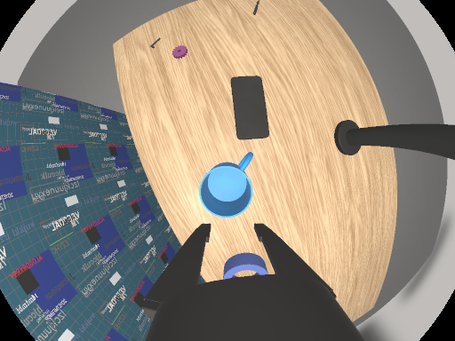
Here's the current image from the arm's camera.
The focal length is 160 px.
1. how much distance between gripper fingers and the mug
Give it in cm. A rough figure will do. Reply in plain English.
Distance from the claw tips to the mug is estimated at 19 cm.
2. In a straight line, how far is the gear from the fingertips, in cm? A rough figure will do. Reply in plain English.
The gap between the jaw tips and the gear is about 39 cm.
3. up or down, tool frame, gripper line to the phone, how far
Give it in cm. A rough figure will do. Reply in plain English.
In the wrist view, the vertical jog that puts the tool tip in line with the phone is 17 cm up.
